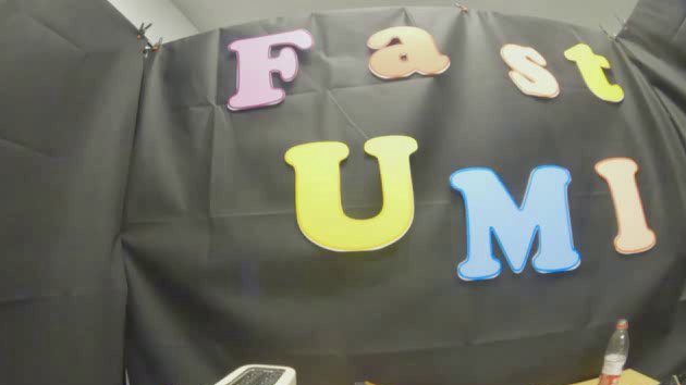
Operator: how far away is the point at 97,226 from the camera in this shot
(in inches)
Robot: ~30.4in.
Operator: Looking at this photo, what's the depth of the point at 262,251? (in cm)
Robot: ~90.4cm.
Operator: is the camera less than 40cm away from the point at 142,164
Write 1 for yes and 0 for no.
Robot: 0
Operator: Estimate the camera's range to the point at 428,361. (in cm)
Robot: ~79.3cm.
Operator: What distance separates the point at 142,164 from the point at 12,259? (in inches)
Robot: ~22.5in.
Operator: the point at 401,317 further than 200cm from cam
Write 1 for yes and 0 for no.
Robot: 0
